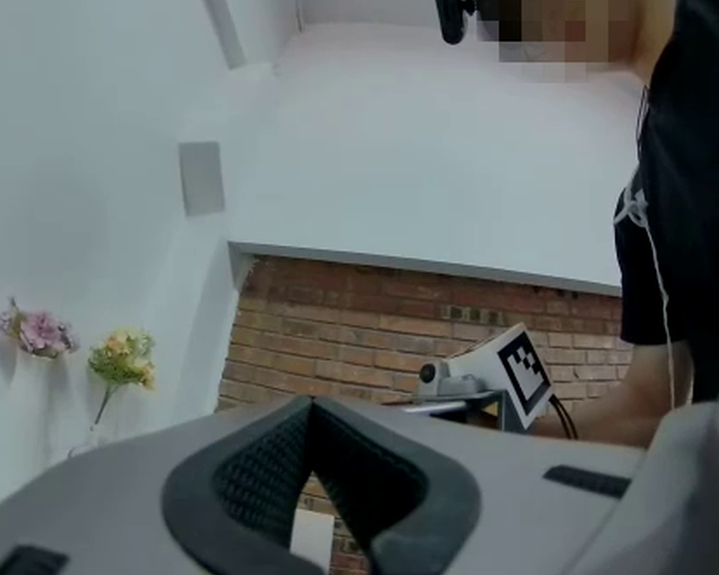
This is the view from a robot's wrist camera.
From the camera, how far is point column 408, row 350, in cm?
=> 81.3 centimetres.
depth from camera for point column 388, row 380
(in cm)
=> Maybe 78.1 centimetres.
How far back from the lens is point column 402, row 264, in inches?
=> Approximately 31.1 inches.
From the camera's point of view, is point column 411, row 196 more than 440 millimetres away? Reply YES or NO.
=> YES
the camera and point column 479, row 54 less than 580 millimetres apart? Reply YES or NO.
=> NO
